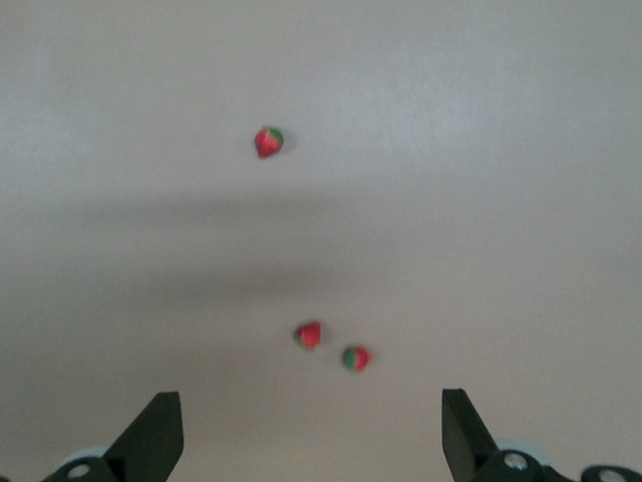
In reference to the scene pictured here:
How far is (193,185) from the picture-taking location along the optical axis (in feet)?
1.825

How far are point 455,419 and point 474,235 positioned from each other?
1.499 feet

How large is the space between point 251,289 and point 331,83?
27.8 centimetres

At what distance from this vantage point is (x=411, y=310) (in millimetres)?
578

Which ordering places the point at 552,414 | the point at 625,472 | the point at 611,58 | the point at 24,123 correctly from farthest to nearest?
1. the point at 552,414
2. the point at 24,123
3. the point at 611,58
4. the point at 625,472

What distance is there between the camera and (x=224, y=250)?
0.572 metres

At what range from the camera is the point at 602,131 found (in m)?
0.517

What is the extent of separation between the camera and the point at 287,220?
56.0cm

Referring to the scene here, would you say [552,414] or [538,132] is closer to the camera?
[538,132]

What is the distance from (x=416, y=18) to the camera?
1.648ft

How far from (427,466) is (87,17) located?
28.77 inches

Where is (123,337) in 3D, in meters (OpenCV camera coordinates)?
(-0.265, 0.130, 0.605)

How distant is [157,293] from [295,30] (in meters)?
0.373

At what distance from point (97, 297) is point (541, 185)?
0.590 metres

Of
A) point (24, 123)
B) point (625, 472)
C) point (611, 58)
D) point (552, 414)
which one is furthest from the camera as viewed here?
point (552, 414)

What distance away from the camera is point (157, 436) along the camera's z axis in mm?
133

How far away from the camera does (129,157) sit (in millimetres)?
553

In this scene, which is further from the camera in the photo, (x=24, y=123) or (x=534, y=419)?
(x=534, y=419)

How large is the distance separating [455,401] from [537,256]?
0.482 m

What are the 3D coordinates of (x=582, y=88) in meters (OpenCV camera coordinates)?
(0.312, -0.183, 0.508)

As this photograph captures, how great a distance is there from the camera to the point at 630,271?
55.1cm

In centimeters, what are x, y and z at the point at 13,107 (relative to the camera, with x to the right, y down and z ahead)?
(-37.3, -16.2, 54.6)
